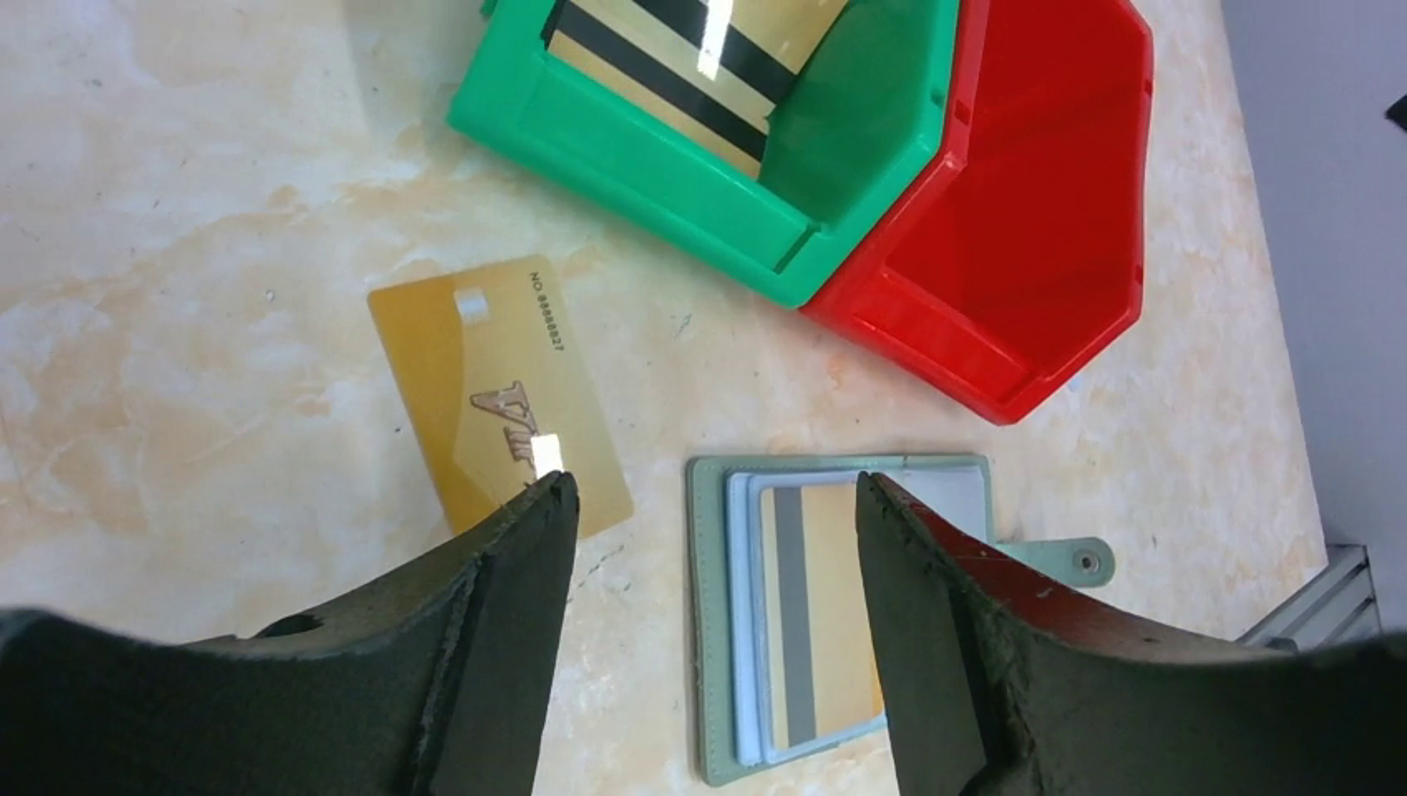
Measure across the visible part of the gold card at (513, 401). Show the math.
Real size: about 5.3 cm
Endpoints: (416, 436), (588, 376)
Apparent size = sqrt((588 - 416)^2 + (436 - 376)^2) = 182 px
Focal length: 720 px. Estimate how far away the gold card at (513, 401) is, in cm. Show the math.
Distance = focal length * real size / apparent size = 720 * 5.3 / 182 = 21.0 cm
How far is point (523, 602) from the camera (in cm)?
10.7
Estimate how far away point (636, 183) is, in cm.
19.8
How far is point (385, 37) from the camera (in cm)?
20.1
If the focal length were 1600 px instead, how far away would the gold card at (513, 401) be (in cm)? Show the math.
Distance = focal length * real size / apparent size = 1600 * 5.3 / 182 = 46.6 cm
